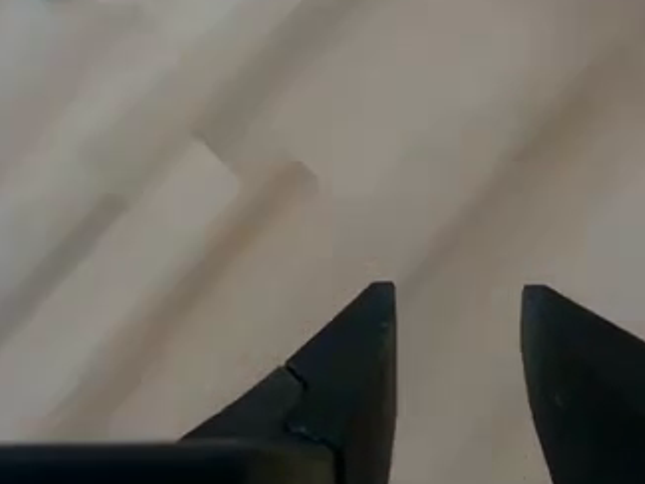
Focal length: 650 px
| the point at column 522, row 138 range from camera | 29cm |
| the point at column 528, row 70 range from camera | 29cm |
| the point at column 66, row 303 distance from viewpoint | 34cm |
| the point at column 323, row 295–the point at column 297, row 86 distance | 11cm |
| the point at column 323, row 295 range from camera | 30cm |
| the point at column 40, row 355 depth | 34cm |
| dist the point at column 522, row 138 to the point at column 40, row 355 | 26cm |
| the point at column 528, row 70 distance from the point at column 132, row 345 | 23cm |
